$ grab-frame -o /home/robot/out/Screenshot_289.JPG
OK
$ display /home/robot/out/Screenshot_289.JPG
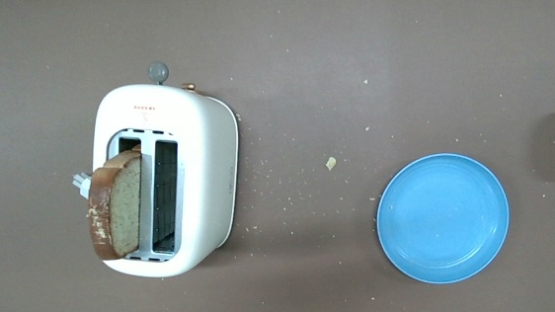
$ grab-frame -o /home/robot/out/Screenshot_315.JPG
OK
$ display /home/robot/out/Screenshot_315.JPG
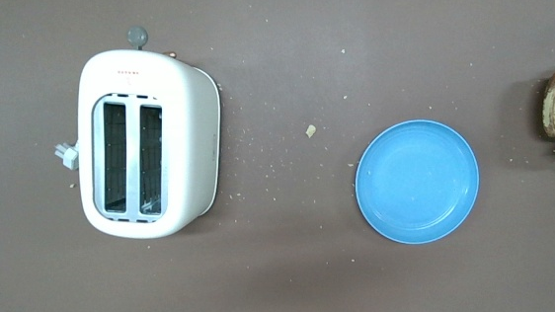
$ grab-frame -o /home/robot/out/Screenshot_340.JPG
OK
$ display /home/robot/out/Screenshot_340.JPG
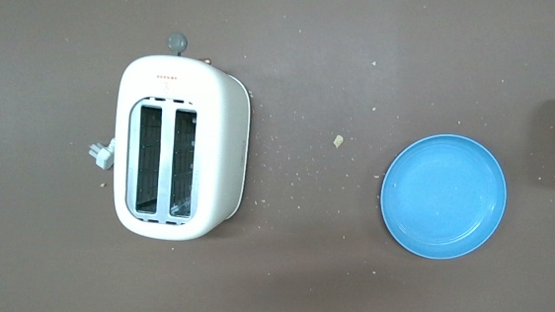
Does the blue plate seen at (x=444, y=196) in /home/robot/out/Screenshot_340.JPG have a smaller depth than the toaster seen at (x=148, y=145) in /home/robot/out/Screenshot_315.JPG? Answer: no
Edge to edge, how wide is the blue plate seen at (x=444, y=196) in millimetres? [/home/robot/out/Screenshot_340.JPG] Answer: about 199 millimetres
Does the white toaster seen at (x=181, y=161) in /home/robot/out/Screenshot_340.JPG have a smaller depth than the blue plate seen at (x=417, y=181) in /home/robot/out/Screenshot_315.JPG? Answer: yes
